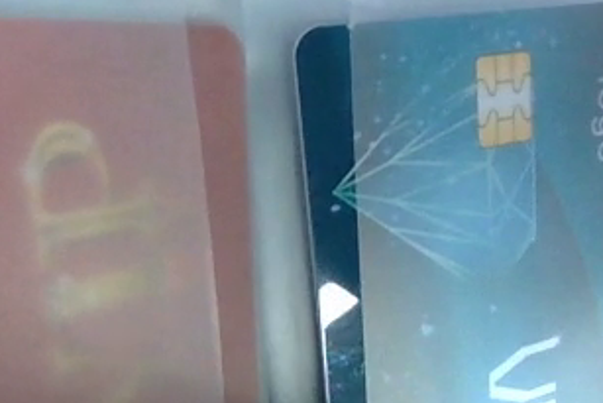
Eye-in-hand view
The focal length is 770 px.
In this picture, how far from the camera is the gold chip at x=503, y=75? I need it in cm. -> 9.0 centimetres
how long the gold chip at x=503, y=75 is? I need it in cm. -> 1.1 centimetres
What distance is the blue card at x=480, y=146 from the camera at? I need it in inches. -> 3.6 inches
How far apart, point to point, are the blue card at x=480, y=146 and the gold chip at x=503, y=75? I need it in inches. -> 0.3 inches
